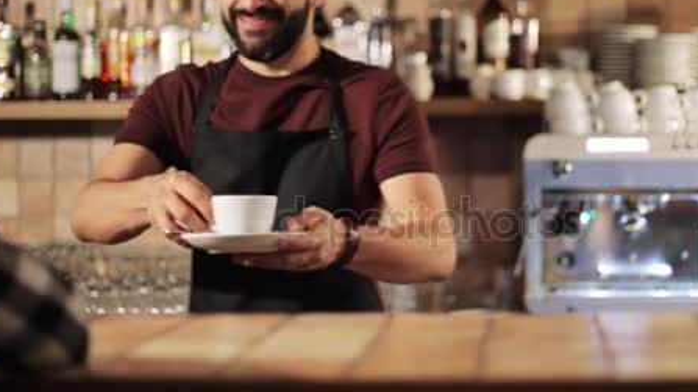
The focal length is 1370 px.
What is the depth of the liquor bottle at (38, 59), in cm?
405.9
